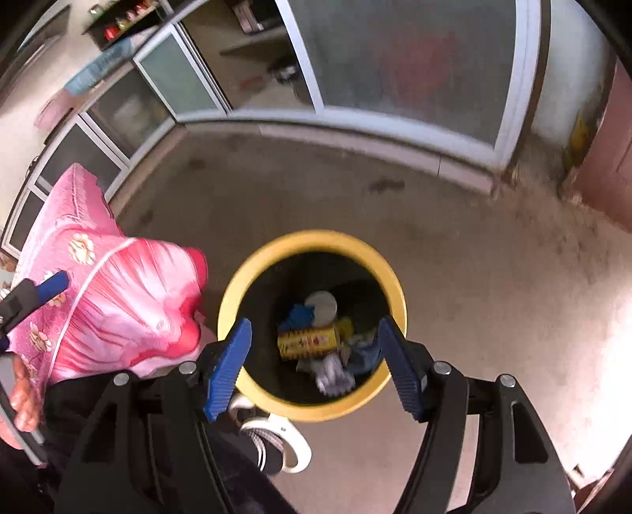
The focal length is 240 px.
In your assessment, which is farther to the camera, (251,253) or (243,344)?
(251,253)

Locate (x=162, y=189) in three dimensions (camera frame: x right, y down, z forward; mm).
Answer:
(-847, -374, 1109)

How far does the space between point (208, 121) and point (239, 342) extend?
1.425m

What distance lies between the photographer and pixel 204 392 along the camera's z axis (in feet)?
0.216

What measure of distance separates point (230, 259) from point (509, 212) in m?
0.906

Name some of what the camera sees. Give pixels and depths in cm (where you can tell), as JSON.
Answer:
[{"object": "white cup", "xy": [322, 303], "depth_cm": 50.8}, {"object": "yellow packet", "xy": [308, 340], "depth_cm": 44.7}, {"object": "white foam net", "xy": [334, 378]}, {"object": "pink flowered tablecloth", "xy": [111, 285], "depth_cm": 25.1}]

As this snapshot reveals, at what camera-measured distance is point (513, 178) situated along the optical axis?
0.462 metres

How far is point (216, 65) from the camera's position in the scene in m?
0.747

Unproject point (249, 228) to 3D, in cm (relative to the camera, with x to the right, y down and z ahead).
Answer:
(-22.2, -9.7, 79.0)

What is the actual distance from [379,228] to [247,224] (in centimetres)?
43.1

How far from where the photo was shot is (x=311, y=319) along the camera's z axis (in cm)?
49.5

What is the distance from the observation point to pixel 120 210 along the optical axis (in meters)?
1.193

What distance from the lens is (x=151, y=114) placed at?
3.619 ft

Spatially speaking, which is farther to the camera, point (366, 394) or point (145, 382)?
point (366, 394)

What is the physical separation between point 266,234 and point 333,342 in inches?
17.50

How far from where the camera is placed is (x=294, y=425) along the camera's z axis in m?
0.488

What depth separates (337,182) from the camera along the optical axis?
77.6 centimetres

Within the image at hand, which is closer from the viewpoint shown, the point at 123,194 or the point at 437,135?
the point at 437,135
